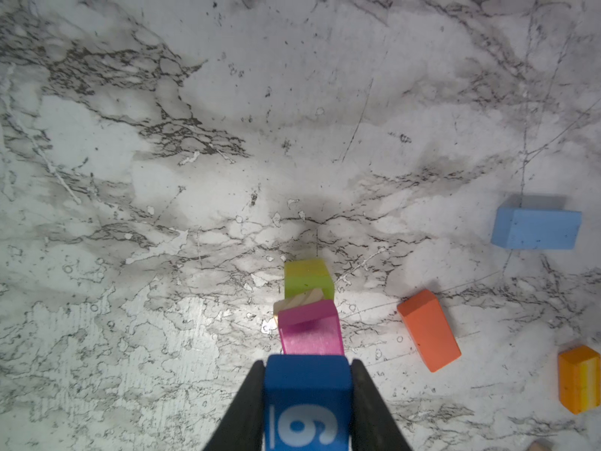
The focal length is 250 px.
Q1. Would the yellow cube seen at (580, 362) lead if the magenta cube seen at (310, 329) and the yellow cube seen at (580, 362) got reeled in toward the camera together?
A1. no

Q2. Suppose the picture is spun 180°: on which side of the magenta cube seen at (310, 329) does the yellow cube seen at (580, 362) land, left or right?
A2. left

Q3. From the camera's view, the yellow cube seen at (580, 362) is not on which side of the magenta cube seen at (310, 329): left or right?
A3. left

